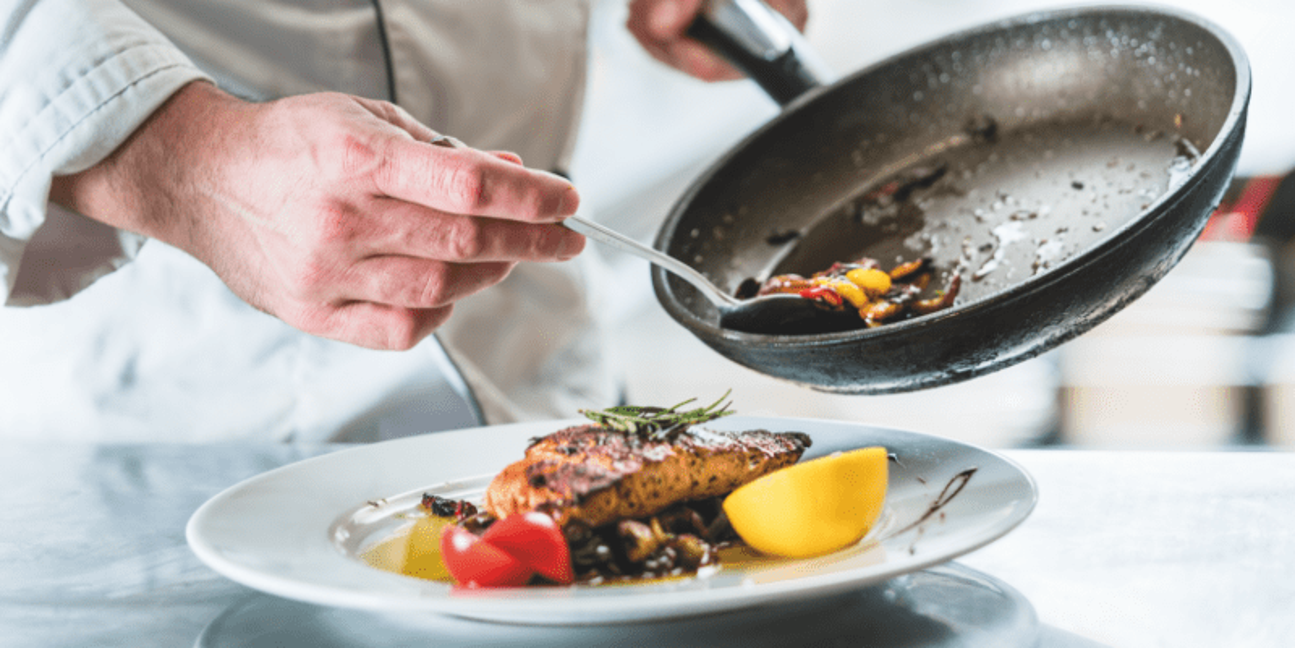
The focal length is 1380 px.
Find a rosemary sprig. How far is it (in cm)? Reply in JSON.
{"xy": [658, 417], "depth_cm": 53.7}
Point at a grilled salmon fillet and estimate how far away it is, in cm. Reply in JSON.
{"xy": [635, 470], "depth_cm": 48.1}
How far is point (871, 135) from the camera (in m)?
0.686
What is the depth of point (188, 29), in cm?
71.2
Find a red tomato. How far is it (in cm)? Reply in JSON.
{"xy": [533, 545], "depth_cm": 43.3}
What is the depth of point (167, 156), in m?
0.591
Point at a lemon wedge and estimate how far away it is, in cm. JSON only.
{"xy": [811, 504], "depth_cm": 44.8}
